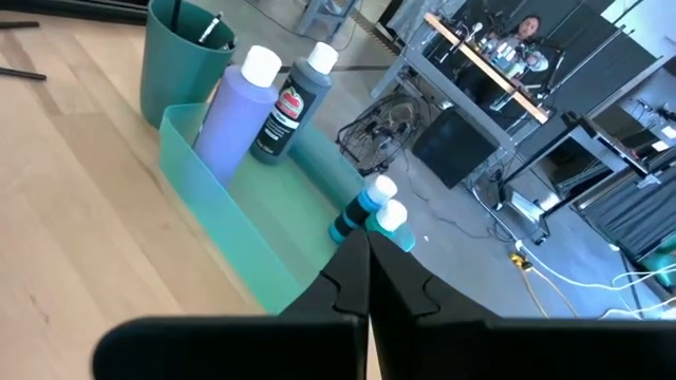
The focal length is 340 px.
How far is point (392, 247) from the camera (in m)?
0.09
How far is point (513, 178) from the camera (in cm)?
306.9
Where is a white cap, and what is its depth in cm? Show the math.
Position in the image: (261, 64)
Endpoints: (252, 84), (269, 50)
Apparent size = √((269 − 252)² + (84 − 50)²) = 38 px
Physical size ≈ 3.1 cm
Distance = focal length × physical size / apparent size = 340 × 3.1 / 38 = 27.7 cm
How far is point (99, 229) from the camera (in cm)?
28.2
